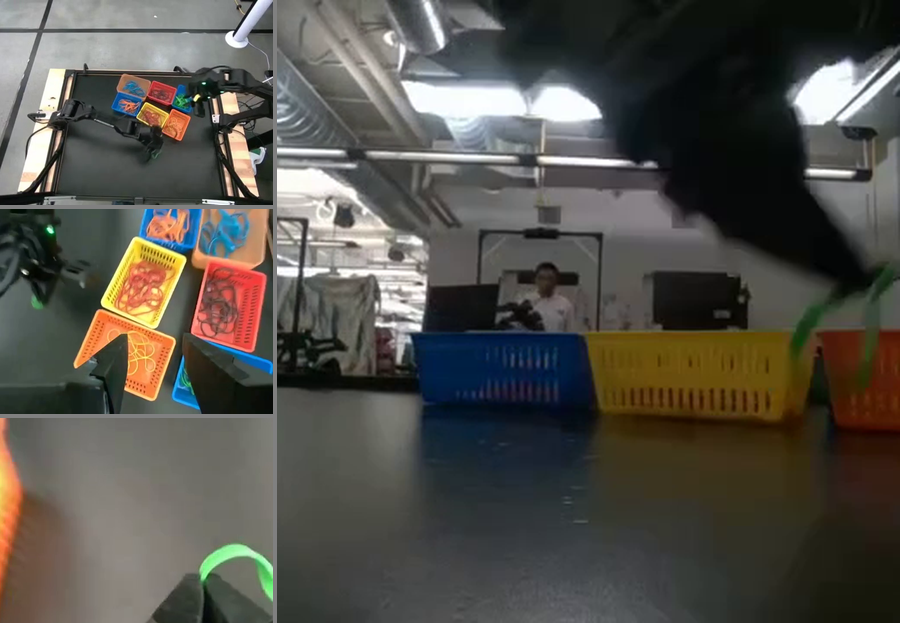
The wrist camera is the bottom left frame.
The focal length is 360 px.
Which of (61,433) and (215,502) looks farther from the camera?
(61,433)

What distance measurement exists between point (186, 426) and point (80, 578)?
0.105 m

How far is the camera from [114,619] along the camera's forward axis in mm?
170

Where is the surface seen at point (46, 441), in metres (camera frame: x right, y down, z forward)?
(-0.052, -0.046, 0.216)

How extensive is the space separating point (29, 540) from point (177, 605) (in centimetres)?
13.1

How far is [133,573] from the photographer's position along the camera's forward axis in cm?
17.7

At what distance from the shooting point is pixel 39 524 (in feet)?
0.639

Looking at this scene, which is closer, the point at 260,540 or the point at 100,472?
the point at 260,540

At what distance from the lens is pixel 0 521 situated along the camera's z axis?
7.16 inches

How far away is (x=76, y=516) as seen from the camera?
19.4 cm

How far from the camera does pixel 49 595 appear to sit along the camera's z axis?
17.9cm

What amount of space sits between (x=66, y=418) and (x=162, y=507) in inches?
3.32

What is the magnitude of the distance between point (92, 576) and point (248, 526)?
83mm

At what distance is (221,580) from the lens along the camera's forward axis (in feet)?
0.318

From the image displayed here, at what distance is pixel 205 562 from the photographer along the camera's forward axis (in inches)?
6.85

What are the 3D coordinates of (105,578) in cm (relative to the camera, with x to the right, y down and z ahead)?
(-1.5, 2.9, 17.8)

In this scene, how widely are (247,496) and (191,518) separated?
0.106 feet

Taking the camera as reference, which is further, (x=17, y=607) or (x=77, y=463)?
(x=77, y=463)

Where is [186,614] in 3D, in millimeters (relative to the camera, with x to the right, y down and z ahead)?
(11, 20, 75)

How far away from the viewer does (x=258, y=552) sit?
0.565ft
